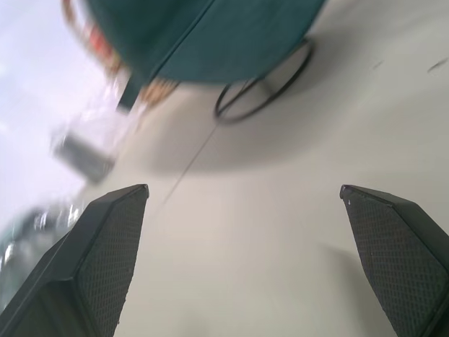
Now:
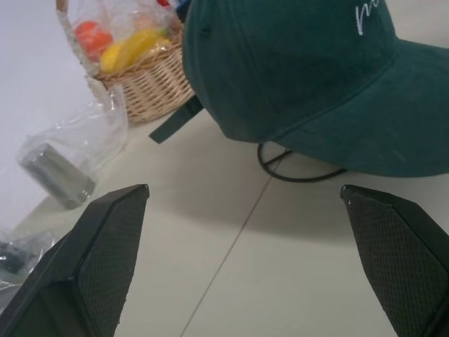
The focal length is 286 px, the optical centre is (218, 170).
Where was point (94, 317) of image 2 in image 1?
on the gripper
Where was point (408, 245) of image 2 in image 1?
on the gripper
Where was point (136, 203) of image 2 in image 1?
on the gripper
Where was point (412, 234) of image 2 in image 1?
on the gripper
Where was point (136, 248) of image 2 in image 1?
on the gripper
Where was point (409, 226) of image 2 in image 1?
on the gripper
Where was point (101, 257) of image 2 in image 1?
on the gripper
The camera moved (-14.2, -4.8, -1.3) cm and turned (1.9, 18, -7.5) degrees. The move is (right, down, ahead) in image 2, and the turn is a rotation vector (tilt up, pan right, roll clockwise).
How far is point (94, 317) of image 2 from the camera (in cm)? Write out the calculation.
Match in image 1: it moves with the camera, so can't triangulate
Estimated depth ≈ 6.1 cm
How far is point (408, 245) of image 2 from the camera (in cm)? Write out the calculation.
Match in image 1: it moves with the camera, so can't triangulate
Estimated depth ≈ 6.8 cm
